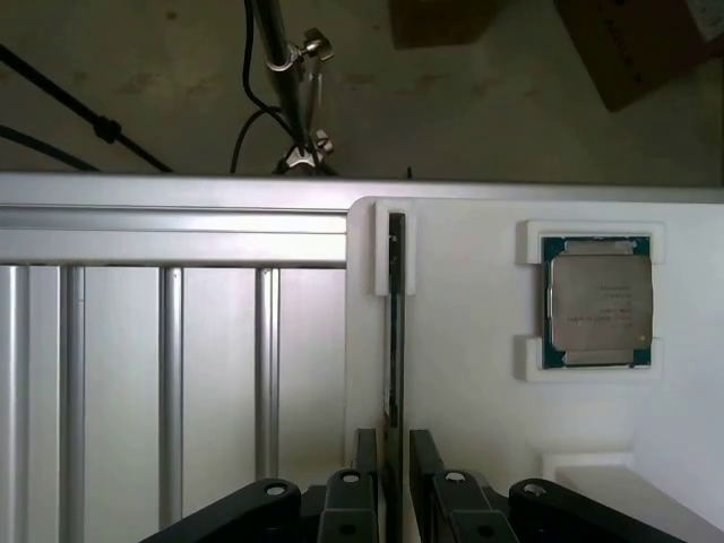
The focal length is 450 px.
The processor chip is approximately 4.3cm in width.
